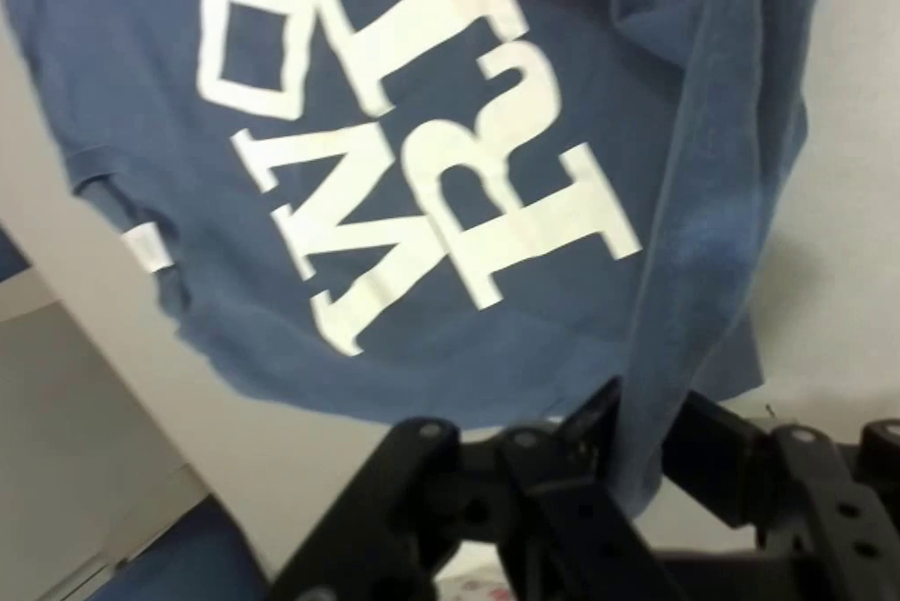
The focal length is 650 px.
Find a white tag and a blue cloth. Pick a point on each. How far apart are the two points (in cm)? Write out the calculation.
White tag: at (141, 237), depth ≈ 46.5 cm
Blue cloth: at (454, 185), depth ≈ 37.4 cm
Gap across the image ≈ 23.1 cm
Depth gap = 46.5 − 37.4 = 9.1 cm
Straight-line distance = √(gap across the image² + depth gap²) = √(23.1² + 9.1²) = 24.8 cm
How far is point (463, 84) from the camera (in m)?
0.346
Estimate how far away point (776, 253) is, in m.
0.326
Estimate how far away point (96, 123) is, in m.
0.454
